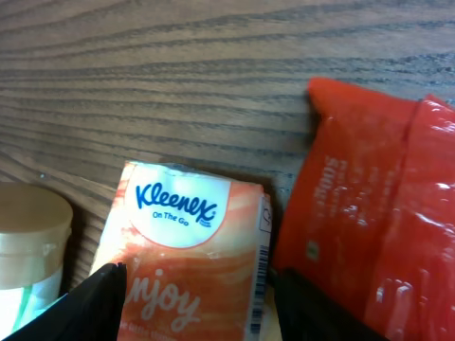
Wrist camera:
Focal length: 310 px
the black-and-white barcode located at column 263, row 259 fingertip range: 2.1 centimeters
